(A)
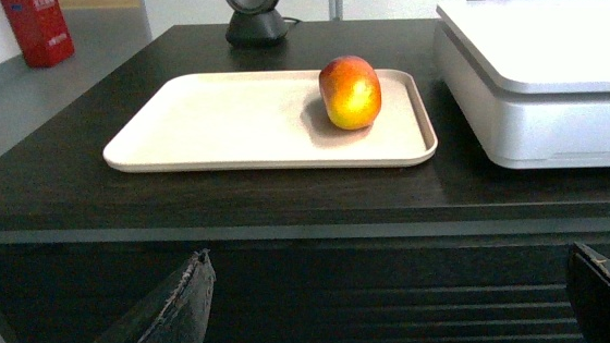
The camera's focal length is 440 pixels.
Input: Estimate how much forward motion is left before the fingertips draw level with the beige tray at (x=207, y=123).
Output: 34.7 cm
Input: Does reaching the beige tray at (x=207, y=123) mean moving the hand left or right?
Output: Left
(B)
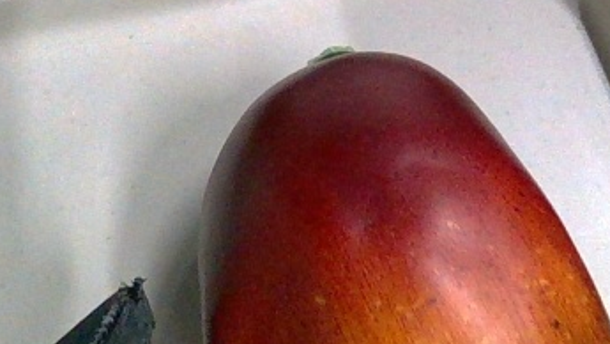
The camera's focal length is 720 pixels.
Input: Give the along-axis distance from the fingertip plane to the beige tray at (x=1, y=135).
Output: 6.3 cm
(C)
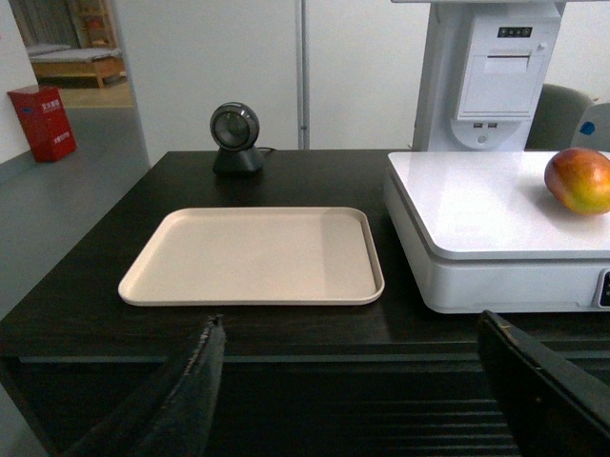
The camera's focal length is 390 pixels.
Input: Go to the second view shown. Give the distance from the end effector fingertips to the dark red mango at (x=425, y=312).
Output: 1.2 cm
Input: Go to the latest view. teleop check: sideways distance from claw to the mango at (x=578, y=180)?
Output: 26.3 cm right
